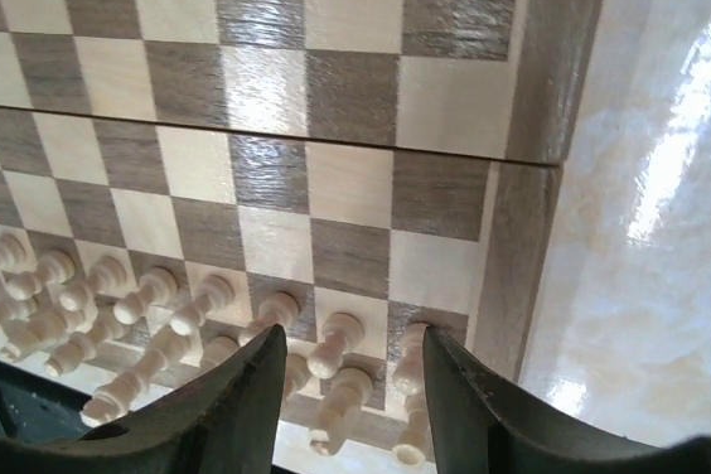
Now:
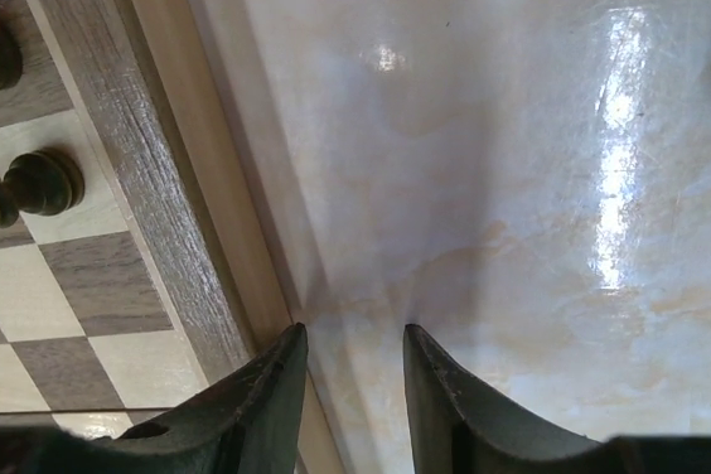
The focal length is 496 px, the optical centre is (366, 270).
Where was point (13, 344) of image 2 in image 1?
[308, 52]
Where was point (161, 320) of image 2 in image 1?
[499, 49]
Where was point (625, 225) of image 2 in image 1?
out of view
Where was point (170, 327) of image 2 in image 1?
[504, 58]
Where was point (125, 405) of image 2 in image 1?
[397, 142]
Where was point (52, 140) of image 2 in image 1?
out of view
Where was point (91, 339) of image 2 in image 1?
[403, 59]
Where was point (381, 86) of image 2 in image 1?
out of view
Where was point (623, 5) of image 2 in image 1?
out of view
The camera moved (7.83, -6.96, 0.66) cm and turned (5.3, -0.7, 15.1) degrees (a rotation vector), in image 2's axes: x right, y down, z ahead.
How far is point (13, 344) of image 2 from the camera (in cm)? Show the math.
Same point in image 1: (308, 52)
Lens distortion: small
Corrected for the turn = (308, 52) rotated by (-5.3, 0.7, -15.1) degrees = (269, 125)
Parallax in x = 269 - 13 = 256 px
Pixels from centre = 269 - 366 = -97 px
Depth = (focal length × move right - pixels from centre × move ahead) / parallax = (496 × 7.83 - (-97) × 0.66) / 256 = (3883.68 - (-64.02)) / 256 = 3947.7 / 256 = 15.4 cm
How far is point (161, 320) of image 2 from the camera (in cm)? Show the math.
Same point in image 1: (499, 49)
Lens distortion: small
Corrected for the turn = (499, 49) rotated by (-5.3, 0.7, -15.1) degrees = (446, 75)
Parallax in x = 446 - 161 = 285 px
Pixels from centre = 446 - 366 = 80 px
Depth = (focal length × move right - pixels from centre × move ahead) / parallax = (496 × 7.83 - 80 × 0.66) / 285 = (3883.68 - 52.8) / 285 = 3830.88 / 285 = 13.4 cm
